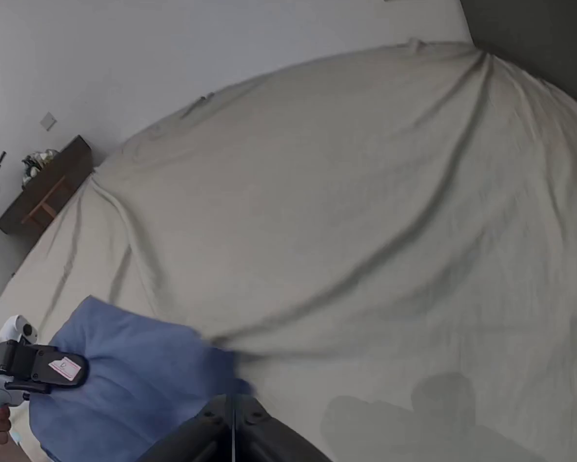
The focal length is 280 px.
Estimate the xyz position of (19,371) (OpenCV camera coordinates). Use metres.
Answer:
(-0.273, 0.133, 0.161)

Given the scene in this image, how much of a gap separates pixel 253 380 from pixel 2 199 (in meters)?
2.782

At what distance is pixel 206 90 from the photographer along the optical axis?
4.277 feet

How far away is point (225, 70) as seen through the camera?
1.219 m

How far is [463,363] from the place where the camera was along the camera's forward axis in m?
0.183

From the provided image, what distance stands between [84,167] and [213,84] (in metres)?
1.181

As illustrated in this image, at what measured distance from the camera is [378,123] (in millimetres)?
500

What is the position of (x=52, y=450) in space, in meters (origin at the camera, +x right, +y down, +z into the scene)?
(-0.210, 0.194, 0.129)

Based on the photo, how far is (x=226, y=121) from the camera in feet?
2.769

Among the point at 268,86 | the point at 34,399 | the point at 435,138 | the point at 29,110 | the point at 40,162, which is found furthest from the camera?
the point at 40,162

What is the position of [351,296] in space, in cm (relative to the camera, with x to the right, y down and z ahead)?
(6.3, 6.1, 26.3)

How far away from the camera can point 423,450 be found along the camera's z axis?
14.6cm

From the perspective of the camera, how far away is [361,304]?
0.253 meters

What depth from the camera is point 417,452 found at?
0.146 metres

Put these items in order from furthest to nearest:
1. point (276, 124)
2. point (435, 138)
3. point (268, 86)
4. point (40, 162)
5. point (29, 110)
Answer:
point (40, 162) → point (29, 110) → point (268, 86) → point (276, 124) → point (435, 138)

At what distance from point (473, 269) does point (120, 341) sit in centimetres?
35.3

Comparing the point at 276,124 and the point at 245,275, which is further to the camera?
the point at 276,124

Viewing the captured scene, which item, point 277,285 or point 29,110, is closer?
point 277,285

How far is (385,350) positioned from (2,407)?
1.415 ft

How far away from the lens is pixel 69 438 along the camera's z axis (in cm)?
14.1

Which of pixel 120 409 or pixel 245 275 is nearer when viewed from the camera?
pixel 120 409

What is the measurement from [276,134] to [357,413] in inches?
22.25

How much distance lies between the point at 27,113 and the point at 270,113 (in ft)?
6.725
